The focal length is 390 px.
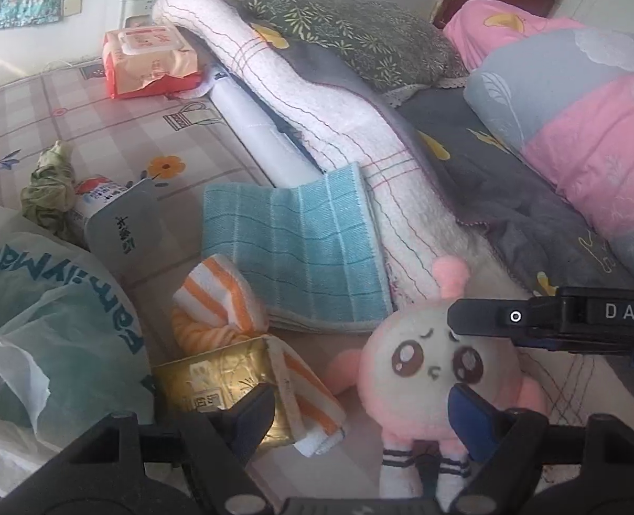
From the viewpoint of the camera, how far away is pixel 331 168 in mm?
344

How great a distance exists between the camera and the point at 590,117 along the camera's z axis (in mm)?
376

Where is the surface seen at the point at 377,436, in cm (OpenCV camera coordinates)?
(3.7, 11.4, 22.9)

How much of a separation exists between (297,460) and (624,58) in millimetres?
582

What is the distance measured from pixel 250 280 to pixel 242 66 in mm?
282

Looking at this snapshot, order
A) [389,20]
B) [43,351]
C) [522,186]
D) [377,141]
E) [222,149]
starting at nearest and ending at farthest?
[43,351]
[377,141]
[222,149]
[522,186]
[389,20]

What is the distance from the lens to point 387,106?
334mm

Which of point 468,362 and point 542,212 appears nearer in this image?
point 468,362

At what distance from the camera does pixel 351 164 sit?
0.315m

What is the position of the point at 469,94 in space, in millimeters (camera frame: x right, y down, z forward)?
(234, -267, 555)

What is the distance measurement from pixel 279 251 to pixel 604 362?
0.312 m

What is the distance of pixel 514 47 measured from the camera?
1.482 feet

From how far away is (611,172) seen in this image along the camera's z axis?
1.227 feet

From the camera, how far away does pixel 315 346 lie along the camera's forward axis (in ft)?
0.857

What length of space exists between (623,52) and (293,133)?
452mm

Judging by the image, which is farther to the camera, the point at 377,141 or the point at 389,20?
the point at 389,20

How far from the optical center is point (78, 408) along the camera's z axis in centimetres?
12.4

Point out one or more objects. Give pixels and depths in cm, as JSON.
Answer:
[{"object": "orange-striped cloth", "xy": [222, 299], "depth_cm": 21.8}, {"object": "plush toy", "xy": [437, 362], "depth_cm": 18.6}, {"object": "gold packet", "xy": [216, 383], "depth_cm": 18.4}, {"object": "white blanket", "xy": [358, 115], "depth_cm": 35.6}]
